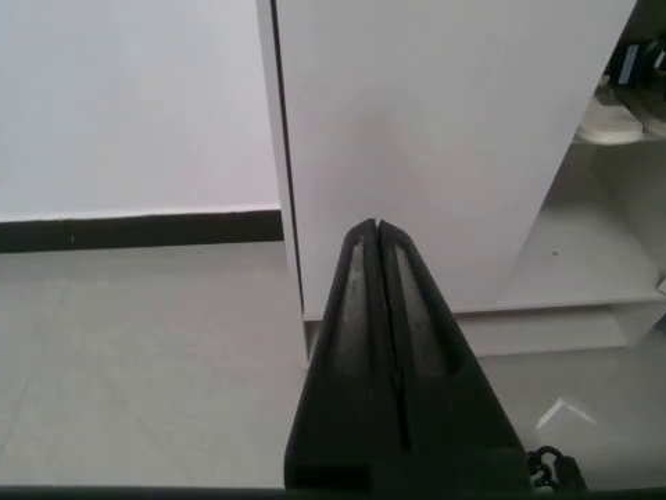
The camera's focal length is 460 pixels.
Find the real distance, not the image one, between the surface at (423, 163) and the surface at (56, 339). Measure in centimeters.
~54.8 cm
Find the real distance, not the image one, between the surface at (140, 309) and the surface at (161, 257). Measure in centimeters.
~9.1 cm
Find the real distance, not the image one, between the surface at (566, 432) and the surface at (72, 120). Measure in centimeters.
~71.4 cm
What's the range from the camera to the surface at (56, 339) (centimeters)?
~60.2 cm
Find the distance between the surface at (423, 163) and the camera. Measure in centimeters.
~33.4 cm
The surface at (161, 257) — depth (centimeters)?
~68.7 cm
